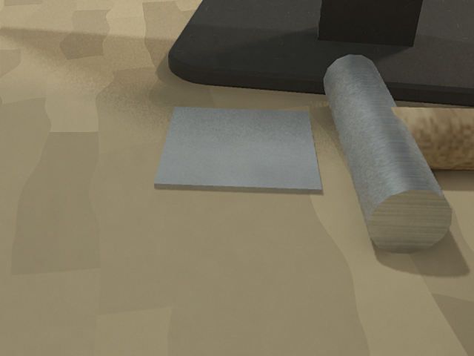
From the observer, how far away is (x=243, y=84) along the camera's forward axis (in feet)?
0.927

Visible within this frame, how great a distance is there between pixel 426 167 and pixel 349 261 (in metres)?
0.041

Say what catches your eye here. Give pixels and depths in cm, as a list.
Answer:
- tile (239,151): 22.9 cm

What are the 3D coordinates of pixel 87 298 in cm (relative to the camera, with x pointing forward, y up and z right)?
(16.2, -3.6, -4.5)

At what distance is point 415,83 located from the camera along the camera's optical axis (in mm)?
272

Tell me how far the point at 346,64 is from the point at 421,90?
47 mm

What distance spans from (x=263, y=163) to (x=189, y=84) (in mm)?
88

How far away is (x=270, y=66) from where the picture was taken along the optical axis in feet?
0.937

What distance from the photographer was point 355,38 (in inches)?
12.44

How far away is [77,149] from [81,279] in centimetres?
7.9

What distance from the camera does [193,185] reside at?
0.208 meters

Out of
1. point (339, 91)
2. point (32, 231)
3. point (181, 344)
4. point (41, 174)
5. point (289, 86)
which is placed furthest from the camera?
point (289, 86)

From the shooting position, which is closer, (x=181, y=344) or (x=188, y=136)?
(x=181, y=344)

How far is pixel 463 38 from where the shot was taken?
328 mm

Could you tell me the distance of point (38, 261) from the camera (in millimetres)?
175

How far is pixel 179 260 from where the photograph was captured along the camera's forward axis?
177mm

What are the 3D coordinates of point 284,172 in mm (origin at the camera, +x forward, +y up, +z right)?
(217, 2, 19)

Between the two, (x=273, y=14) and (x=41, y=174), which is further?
(x=273, y=14)
